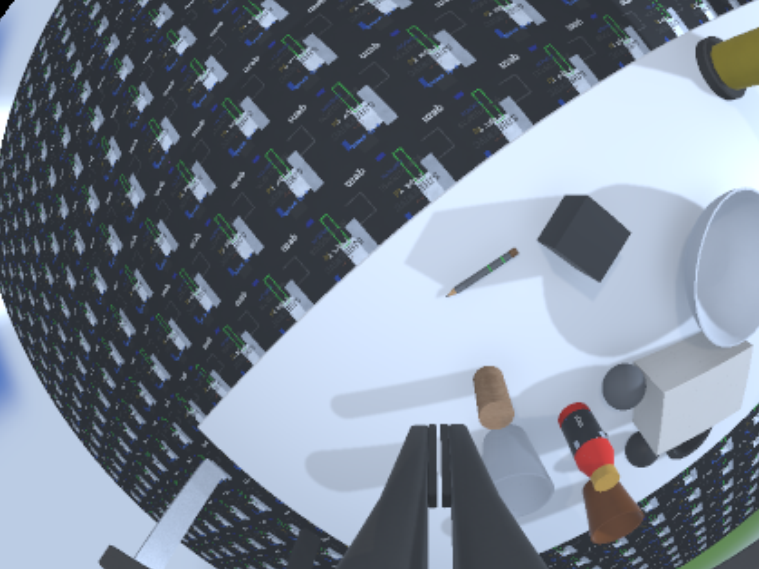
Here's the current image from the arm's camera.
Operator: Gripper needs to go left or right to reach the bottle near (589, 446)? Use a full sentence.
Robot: Measured against the claw, the bottle near (589, 446) lies right.
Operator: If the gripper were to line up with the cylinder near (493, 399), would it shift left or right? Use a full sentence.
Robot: Relative to the gripper, the cylinder near (493, 399) is on the right.
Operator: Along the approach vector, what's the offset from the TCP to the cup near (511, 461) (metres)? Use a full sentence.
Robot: The axial distance from the jaws to the cup near (511, 461) is 0.18 metres.
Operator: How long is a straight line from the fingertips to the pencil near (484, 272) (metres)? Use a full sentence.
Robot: The pencil near (484, 272) sits 0.25 metres from the gripper's fingertips.
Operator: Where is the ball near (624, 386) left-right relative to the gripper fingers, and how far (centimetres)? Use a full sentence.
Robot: Compared with the fingertips, the ball near (624, 386) sits off to the side by 21 centimetres right.
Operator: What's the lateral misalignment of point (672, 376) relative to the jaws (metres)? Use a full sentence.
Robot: To line the gripper up with point (672, 376), it needs to move 0.28 metres right.
